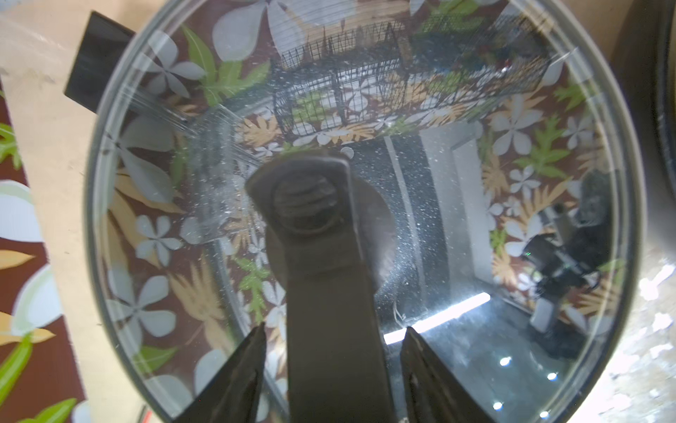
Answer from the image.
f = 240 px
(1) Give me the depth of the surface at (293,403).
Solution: About 6.7 cm
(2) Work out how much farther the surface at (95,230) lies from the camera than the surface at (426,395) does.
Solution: About 6.7 cm
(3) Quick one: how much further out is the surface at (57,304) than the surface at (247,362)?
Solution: About 22.1 cm
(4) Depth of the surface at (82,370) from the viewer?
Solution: About 26.2 cm
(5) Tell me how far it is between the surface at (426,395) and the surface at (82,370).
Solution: About 37.9 cm
